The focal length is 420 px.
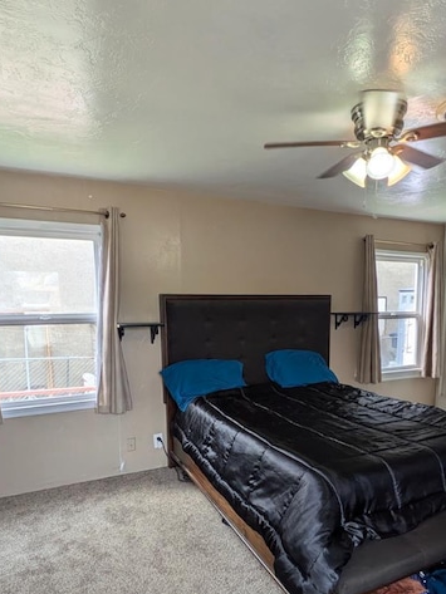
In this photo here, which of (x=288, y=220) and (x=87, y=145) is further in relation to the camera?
(x=288, y=220)

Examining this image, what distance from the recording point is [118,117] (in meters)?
2.33

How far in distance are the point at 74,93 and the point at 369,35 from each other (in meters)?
1.27

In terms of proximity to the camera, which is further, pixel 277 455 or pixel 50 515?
pixel 50 515

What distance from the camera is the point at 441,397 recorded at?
16.2 feet

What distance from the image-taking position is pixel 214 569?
82.7 inches

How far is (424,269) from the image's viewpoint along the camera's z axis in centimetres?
500

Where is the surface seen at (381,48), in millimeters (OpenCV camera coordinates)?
(588, -886, 1678)

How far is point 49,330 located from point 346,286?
9.60ft

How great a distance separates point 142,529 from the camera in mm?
2545

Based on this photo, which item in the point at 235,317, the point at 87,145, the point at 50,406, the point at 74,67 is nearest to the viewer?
the point at 74,67

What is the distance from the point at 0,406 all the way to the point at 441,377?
4.74 m

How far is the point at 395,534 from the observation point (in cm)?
164

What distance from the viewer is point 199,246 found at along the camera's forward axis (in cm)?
383

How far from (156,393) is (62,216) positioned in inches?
61.6

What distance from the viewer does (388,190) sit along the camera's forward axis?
3552mm

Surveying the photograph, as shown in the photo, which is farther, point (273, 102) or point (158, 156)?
point (158, 156)

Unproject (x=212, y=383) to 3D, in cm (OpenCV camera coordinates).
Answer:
(-8, 75, 345)

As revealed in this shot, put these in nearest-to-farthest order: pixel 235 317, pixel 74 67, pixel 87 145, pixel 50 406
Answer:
1. pixel 74 67
2. pixel 87 145
3. pixel 50 406
4. pixel 235 317

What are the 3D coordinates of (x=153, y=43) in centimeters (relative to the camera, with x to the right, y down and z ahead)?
(-24, -88, 170)

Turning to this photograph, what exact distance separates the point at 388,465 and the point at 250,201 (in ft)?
9.27

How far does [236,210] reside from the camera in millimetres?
4017

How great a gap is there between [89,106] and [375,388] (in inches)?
157
